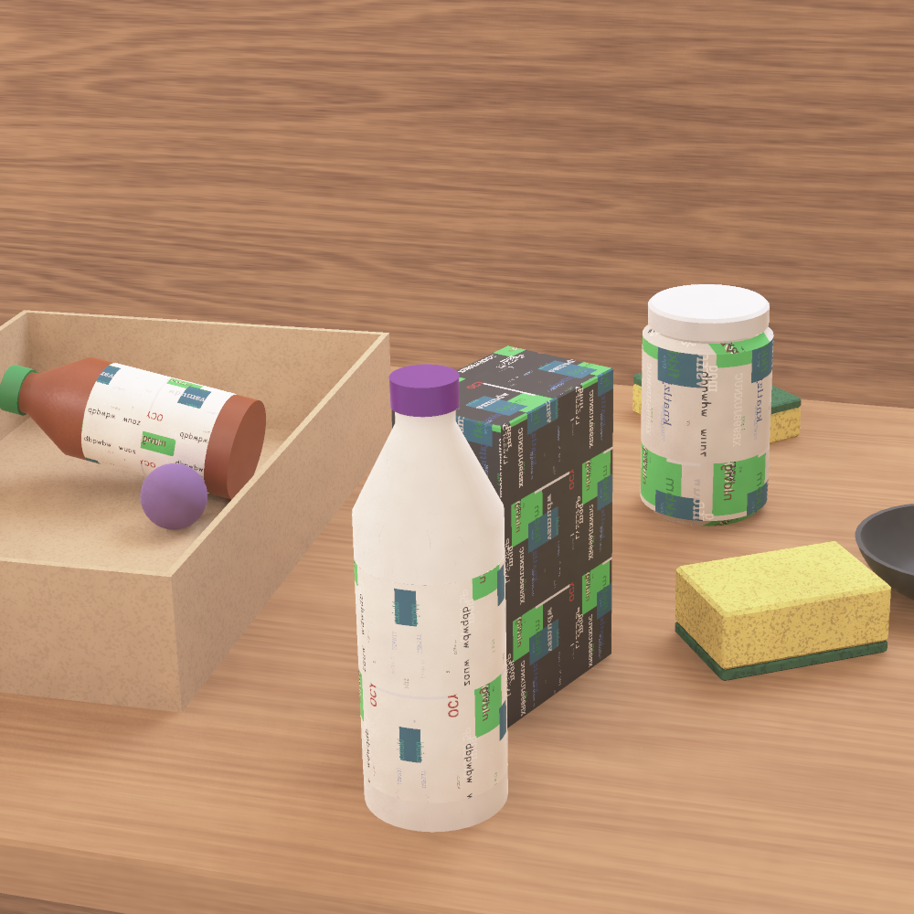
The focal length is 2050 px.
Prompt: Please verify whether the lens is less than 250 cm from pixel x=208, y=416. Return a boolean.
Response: True

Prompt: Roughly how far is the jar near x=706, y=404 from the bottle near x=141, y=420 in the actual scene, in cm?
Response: 34

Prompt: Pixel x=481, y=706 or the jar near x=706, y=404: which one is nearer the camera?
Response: pixel x=481, y=706

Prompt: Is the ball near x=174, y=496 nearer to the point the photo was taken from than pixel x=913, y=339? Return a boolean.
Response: True

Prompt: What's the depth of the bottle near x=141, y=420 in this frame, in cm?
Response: 124

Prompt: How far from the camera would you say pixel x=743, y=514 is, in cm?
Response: 122

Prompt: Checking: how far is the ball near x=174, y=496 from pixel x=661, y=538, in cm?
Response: 29

